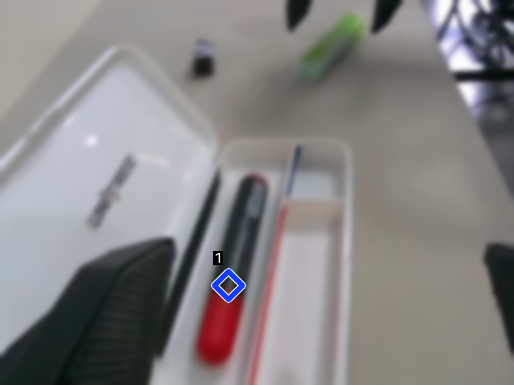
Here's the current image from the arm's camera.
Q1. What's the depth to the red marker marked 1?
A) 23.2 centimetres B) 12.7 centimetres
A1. A

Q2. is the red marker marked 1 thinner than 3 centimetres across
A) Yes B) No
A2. A

